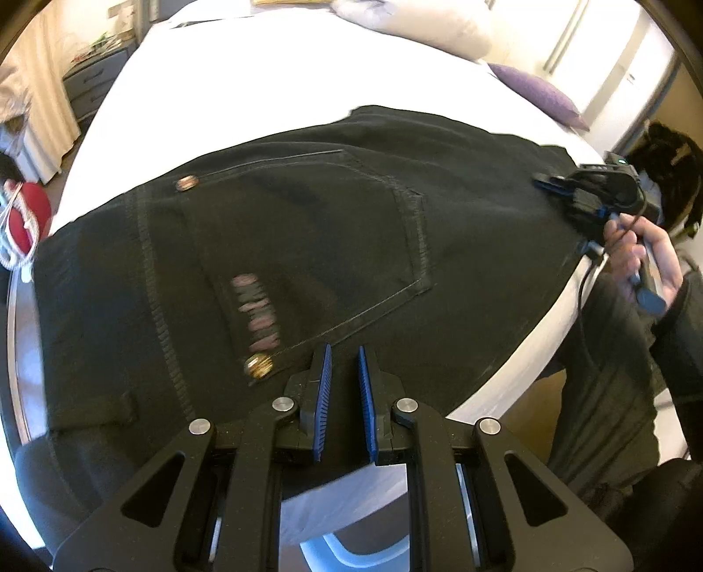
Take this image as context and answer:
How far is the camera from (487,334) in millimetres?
136

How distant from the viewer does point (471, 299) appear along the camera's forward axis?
0.459 feet

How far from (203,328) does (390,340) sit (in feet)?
0.271

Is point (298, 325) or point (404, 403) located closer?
point (404, 403)

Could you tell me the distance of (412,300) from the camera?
132mm

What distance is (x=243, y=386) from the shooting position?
0.325 feet

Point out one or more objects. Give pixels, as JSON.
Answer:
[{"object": "white-sheeted bed", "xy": [263, 74]}]

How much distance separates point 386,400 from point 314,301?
56 millimetres

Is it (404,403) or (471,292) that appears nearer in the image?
(404,403)

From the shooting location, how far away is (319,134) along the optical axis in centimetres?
16.4

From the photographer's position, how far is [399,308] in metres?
0.129

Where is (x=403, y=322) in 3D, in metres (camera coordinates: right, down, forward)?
(0.027, 0.018, 0.127)

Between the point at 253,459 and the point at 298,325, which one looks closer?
the point at 253,459

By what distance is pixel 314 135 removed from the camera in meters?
0.162

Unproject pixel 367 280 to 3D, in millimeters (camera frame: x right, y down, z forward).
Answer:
(10, -2, 131)

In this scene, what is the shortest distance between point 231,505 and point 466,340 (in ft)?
0.422

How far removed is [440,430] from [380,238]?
10.0 centimetres

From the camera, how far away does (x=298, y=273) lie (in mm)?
123
